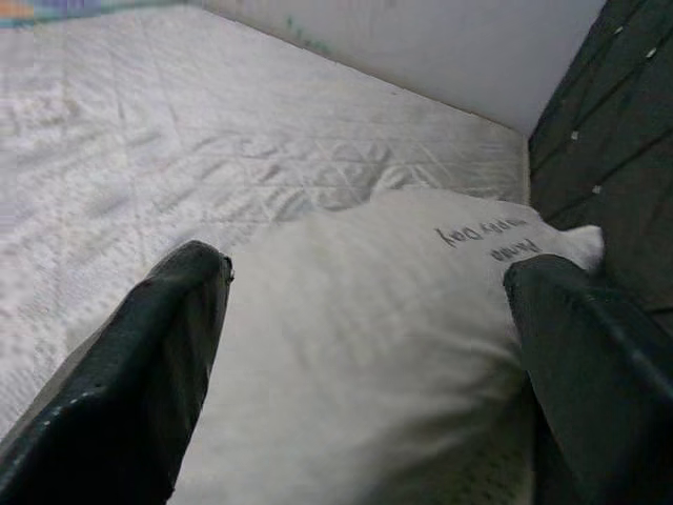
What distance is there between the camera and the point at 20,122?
70.1 centimetres

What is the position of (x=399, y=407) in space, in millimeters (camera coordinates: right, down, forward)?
(43, 108, 294)

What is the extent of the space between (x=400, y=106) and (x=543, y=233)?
752mm

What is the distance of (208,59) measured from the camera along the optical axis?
3.561ft

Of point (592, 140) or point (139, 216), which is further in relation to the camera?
point (592, 140)

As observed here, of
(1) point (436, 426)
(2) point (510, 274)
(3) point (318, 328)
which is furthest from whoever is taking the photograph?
(3) point (318, 328)

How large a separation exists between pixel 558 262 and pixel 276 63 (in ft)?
4.00

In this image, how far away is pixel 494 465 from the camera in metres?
0.43

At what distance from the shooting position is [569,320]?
0.254ft

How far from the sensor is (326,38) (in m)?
1.31

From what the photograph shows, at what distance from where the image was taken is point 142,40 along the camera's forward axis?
107.7 cm

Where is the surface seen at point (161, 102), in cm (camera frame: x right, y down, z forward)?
(-35.0, -29.3, 86.2)

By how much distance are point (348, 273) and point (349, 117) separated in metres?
0.72

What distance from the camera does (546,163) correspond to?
920 mm

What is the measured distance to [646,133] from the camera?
1.777 ft

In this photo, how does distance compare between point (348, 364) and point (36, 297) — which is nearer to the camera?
point (348, 364)

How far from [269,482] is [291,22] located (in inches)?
53.78
